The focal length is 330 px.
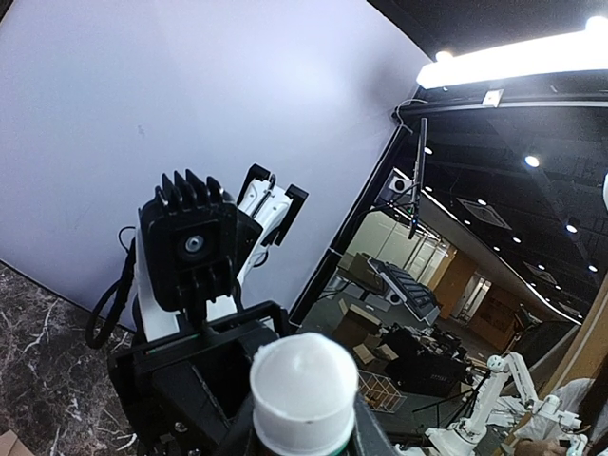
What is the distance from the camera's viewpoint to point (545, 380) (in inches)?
69.73

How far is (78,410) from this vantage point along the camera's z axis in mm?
355

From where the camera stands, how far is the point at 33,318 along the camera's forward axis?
450 mm

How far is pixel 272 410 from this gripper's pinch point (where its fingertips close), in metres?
0.044

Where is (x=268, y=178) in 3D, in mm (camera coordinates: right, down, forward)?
(-39, -72, 455)

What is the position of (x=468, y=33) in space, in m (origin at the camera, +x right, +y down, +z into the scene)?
(1.367, -1.546, 2.010)

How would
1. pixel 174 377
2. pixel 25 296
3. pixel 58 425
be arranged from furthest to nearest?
1. pixel 25 296
2. pixel 58 425
3. pixel 174 377

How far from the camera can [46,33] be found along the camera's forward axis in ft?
1.572

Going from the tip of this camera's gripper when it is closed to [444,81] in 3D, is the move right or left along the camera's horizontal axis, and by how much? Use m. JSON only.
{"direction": "right", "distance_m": 0.272}

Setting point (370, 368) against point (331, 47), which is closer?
point (331, 47)

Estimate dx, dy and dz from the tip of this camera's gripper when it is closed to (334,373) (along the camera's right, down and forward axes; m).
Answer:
(0.005, -0.026, -0.033)

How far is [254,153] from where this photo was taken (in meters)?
0.676

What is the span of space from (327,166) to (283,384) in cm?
69.3

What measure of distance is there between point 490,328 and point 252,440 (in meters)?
6.301

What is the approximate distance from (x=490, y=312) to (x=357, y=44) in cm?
590.6

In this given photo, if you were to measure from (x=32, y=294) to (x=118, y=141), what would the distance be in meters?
0.366

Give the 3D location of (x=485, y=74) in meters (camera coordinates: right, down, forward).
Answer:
(0.304, -0.247, 0.421)

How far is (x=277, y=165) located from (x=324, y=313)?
331.9 centimetres

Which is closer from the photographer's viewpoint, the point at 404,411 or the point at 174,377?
the point at 174,377

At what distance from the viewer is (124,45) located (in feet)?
1.783

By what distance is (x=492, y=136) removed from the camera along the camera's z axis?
3.032 m

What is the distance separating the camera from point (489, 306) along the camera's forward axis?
5.130 meters

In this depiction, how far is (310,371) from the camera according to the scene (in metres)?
0.059

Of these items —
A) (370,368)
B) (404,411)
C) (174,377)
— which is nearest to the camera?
(174,377)

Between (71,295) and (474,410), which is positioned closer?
(71,295)

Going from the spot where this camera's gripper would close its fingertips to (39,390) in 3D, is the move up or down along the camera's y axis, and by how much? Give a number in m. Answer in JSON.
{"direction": "down", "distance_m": 0.183}

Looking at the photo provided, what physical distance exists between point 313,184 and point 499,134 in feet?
10.099
